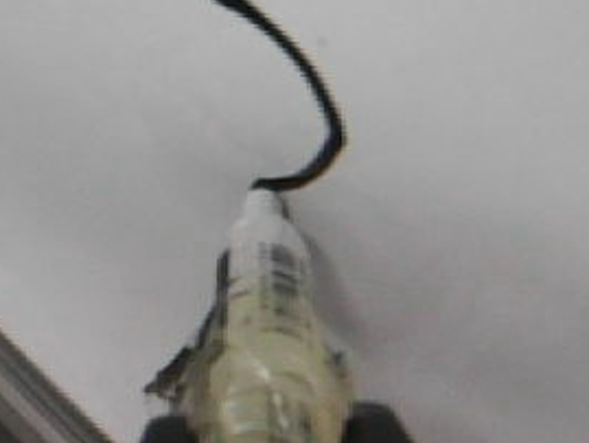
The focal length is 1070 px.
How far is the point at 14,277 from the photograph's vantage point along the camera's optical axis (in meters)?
0.237

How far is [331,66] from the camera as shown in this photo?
17.2 cm

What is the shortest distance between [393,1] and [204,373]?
6.5cm

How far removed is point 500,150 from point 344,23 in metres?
0.032

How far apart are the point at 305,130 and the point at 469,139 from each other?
30mm

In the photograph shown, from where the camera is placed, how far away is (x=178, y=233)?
0.668 ft

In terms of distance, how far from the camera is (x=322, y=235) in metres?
0.183

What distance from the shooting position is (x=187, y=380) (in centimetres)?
13.9

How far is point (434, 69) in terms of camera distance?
161 millimetres

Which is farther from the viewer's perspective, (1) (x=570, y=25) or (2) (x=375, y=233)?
(2) (x=375, y=233)

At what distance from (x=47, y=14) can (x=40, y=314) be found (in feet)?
0.224

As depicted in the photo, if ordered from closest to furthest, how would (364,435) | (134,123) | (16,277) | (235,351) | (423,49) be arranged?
(364,435) → (235,351) → (423,49) → (134,123) → (16,277)

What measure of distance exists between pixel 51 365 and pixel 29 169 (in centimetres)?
4.6

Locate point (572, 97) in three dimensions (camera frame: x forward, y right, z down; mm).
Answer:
(150, 39, -17)

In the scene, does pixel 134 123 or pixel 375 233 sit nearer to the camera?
pixel 375 233

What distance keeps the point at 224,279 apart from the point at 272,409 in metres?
0.039

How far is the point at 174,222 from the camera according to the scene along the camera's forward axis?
203mm

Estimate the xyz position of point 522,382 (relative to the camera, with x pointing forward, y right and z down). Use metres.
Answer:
(0.169, 0.036, 0.025)

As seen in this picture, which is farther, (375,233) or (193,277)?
(193,277)

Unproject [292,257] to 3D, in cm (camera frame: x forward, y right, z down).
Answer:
(16.3, 0.0, 0.5)

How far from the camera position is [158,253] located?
0.208 metres

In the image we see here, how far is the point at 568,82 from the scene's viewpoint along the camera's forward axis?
5.87 inches

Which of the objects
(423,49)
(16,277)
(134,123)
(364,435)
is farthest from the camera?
(16,277)
